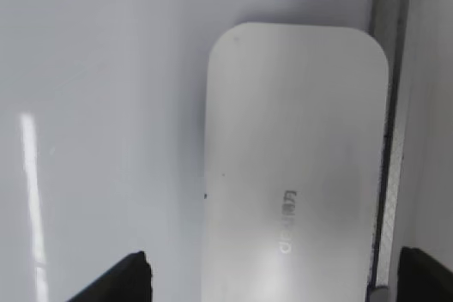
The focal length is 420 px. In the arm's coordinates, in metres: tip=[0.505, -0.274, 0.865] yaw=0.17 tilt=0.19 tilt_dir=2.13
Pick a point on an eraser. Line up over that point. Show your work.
Eraser: at (292, 201)
Where the gripper would land: (277, 238)
Gap right in the picture ≈ 0.005 m
Gap up in the picture ≈ 0.013 m
Picture right, in the arm's axes = (cos(yaw), sin(yaw)) = (cos(0.17), sin(0.17)) = (0.986, 0.169)
Picture up, in the arm's axes = (-sin(yaw), cos(yaw)) = (-0.169, 0.986)
Move = gap right × picture right + gap up × picture up = 0.005 × (0.986, 0.169) + 0.013 × (-0.169, 0.986) = (0.003, 0.014) m
New position = tip + move = (0.505, -0.274) + (0.003, 0.014) = (0.508, -0.260) m
Length of the move = √(0.003² + 0.014²) = 0.014 m
Lined up before moving (within 0.02 m)? 0.014 < 0.02, so yes
